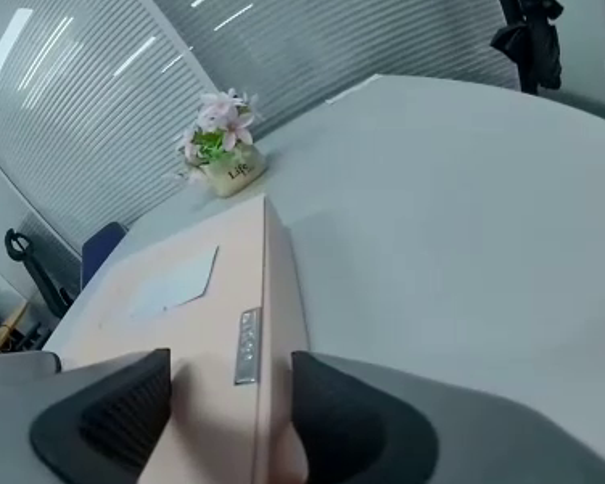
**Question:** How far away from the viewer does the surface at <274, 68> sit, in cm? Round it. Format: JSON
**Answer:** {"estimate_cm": 62}

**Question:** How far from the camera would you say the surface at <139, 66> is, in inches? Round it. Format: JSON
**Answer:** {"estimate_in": 21}

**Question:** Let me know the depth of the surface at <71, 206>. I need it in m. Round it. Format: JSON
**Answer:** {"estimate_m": 0.75}

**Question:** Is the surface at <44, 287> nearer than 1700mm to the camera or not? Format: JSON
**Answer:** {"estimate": true}

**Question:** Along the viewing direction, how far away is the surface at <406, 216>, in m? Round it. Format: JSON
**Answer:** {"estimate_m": 0.21}

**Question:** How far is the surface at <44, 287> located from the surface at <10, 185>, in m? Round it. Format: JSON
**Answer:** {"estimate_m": 0.56}

